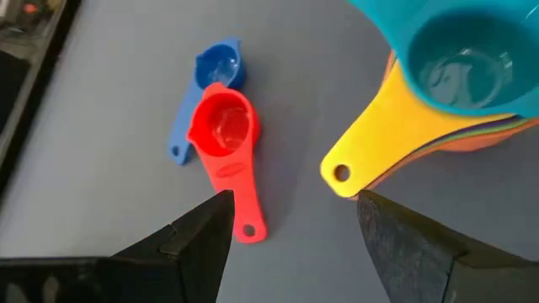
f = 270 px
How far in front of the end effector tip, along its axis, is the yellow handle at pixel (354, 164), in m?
~0.048 meters
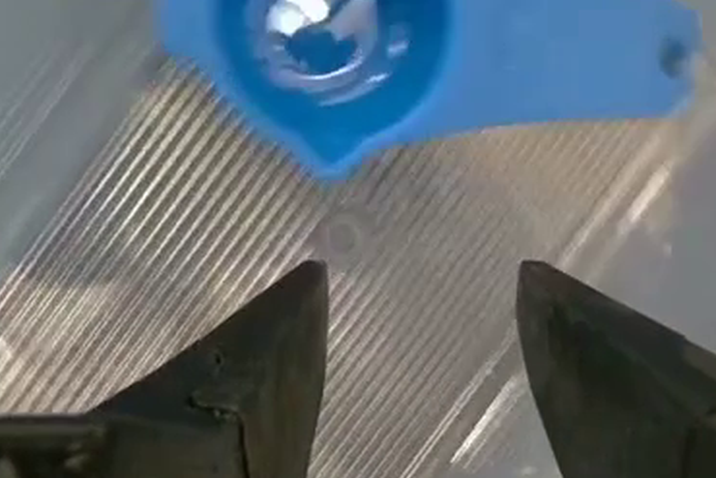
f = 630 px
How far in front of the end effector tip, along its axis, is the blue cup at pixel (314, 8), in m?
~0.049 meters
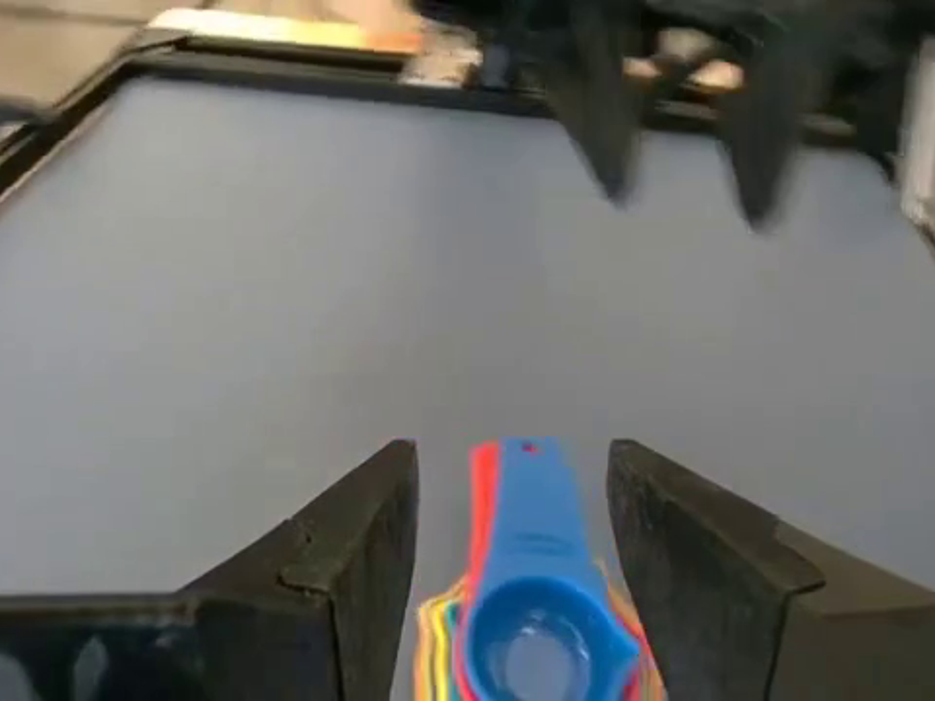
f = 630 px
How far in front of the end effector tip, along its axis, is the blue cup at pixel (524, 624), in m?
~0.082 meters
